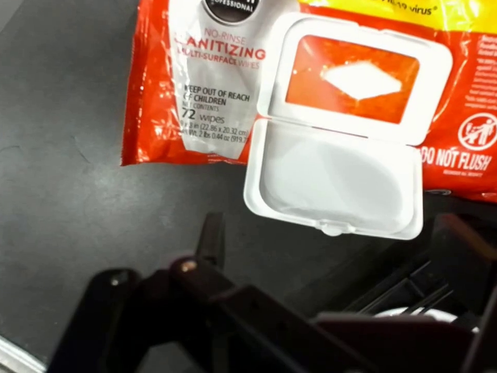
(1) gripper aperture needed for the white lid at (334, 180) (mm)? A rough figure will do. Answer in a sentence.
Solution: The real width of the white lid at (334, 180) is roughly 104 mm.
